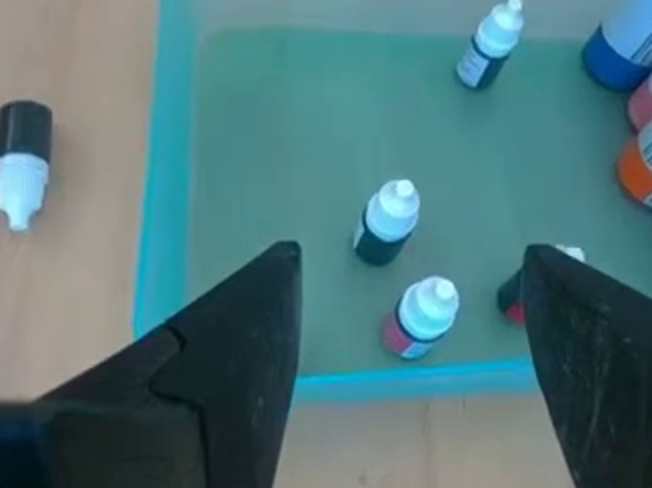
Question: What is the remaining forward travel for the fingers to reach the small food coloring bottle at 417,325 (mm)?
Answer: 82 millimeters

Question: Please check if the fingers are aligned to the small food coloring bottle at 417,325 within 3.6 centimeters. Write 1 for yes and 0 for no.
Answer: 0

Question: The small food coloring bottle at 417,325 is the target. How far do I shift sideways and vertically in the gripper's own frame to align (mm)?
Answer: 10 millimeters right / 62 millimeters down

